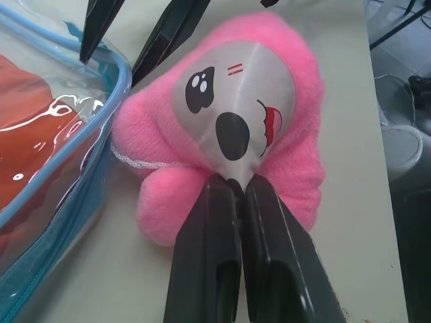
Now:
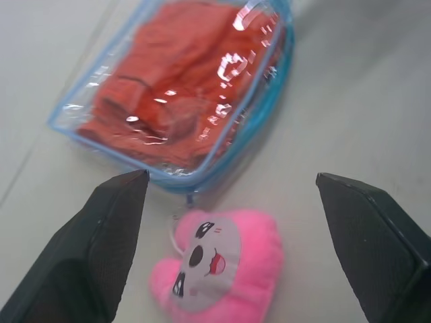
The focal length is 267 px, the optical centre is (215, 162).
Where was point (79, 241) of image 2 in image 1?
on the gripper
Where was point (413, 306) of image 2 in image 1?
on the gripper
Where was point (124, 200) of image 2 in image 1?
on the gripper
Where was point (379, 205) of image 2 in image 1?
on the gripper
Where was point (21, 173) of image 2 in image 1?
out of view
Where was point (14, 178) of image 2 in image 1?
out of view
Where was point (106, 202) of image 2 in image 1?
on the gripper
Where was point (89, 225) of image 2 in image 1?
on the gripper
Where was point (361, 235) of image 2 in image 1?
on the gripper
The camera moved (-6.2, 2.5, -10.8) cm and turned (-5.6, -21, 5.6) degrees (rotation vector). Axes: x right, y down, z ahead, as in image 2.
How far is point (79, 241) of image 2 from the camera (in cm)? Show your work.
Same point in image 1: it moves with the camera, so can't triangulate
Depth by eye ≈ 5.8 cm
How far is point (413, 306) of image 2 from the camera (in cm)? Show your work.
Same point in image 1: it moves with the camera, so can't triangulate
Depth by eye ≈ 5.9 cm
